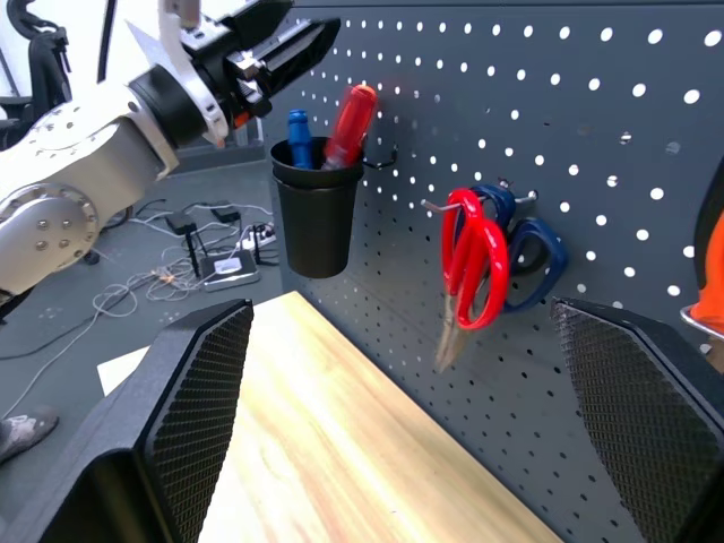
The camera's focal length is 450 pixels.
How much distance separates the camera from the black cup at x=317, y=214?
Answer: Roughly 0.369m.
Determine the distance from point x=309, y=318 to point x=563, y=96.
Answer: Roughly 0.457m.
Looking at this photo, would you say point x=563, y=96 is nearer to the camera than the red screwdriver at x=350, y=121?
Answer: Yes.
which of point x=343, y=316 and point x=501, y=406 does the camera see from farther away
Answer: Point x=343, y=316.
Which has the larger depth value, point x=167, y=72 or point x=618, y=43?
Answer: Point x=167, y=72.
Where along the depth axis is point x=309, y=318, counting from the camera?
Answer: Roughly 0.630m.
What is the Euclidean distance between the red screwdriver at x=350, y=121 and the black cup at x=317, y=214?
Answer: Roughly 0.078m.
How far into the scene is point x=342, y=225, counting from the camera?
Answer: Roughly 0.386m.
